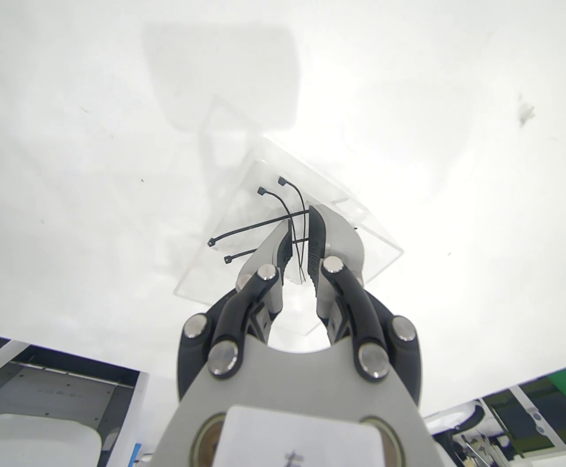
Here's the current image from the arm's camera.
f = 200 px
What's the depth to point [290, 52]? 93 mm
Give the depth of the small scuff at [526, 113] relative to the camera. 115 mm
